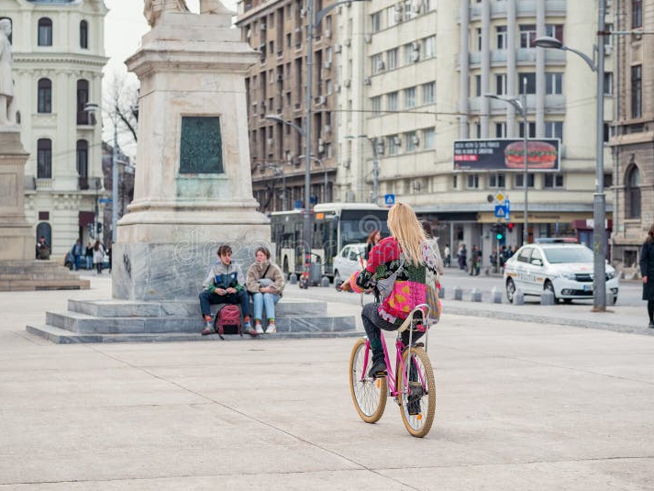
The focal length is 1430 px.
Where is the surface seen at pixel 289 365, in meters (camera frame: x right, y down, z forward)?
(-0.40, 1.29, 15.38)

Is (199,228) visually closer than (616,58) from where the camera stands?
Yes

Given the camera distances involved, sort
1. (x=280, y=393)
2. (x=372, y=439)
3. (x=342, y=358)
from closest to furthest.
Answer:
(x=372, y=439) → (x=280, y=393) → (x=342, y=358)

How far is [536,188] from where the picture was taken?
257 feet

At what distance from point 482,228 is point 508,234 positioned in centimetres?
313

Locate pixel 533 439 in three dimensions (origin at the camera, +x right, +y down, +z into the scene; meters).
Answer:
(1.40, 1.32, 9.76)

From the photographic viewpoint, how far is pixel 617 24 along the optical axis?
191 ft

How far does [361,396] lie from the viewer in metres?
10.9

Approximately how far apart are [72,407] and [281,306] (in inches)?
350

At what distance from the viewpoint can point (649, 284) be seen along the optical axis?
2240cm

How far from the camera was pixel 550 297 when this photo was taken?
104 ft

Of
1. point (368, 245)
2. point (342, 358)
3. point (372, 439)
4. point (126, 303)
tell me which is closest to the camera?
point (372, 439)

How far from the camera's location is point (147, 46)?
20355mm

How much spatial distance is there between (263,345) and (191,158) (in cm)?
331

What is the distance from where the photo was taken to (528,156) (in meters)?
76.0

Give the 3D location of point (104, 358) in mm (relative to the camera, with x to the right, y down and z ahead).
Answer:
(-2543, 1287, 16324)

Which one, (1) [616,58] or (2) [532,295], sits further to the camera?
(1) [616,58]

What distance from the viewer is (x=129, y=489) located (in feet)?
25.6

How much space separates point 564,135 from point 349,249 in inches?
1395

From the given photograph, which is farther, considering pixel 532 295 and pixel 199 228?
pixel 532 295

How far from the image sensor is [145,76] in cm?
2075

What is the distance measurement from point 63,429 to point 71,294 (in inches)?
1128

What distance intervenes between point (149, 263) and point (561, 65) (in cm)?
6117
